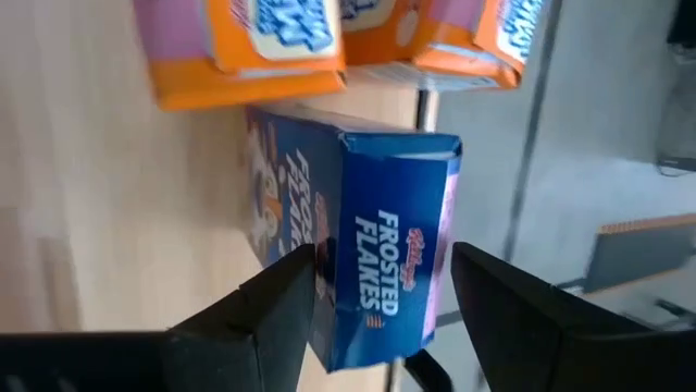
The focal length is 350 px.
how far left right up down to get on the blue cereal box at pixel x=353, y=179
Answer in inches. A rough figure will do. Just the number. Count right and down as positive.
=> 0, -1
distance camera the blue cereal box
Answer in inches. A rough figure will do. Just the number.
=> 3
